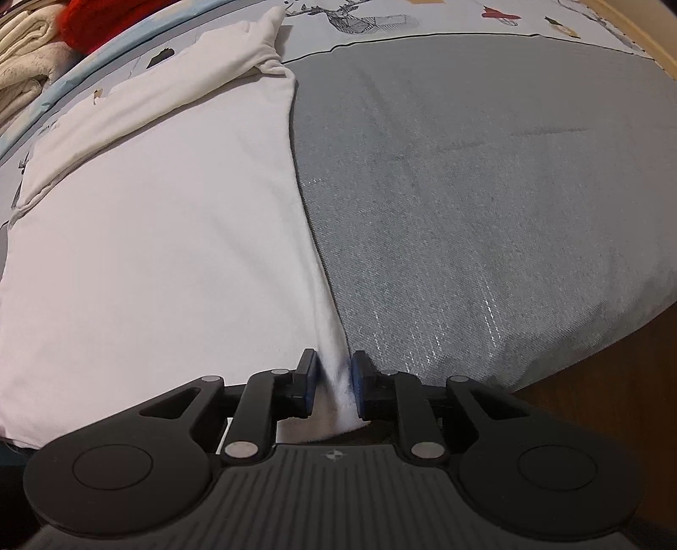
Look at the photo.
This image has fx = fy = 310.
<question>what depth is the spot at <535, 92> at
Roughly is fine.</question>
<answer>23 cm</answer>
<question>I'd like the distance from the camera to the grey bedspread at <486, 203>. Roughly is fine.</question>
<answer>19 cm</answer>
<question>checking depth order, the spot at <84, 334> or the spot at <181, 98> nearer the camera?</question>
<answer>the spot at <84, 334></answer>
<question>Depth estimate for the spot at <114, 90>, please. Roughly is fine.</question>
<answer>36 cm</answer>
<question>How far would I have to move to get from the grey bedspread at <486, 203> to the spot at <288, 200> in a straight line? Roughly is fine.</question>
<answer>14 cm</answer>
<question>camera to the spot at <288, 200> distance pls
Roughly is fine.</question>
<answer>21 cm</answer>
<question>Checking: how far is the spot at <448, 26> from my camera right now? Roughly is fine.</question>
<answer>30 cm</answer>
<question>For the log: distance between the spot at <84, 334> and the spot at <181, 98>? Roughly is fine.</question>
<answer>26 cm</answer>
